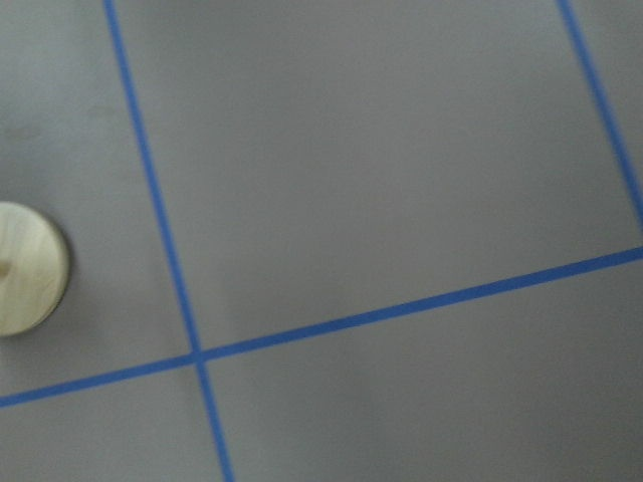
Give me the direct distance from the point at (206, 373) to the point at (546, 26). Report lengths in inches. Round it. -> 15 inches
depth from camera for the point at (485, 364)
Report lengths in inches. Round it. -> 14 inches
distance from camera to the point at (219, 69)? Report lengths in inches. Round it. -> 16 inches
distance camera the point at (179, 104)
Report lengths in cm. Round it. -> 40 centimetres
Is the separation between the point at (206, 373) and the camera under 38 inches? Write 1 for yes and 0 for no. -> 1
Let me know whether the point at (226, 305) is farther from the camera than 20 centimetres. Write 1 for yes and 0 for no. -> 1
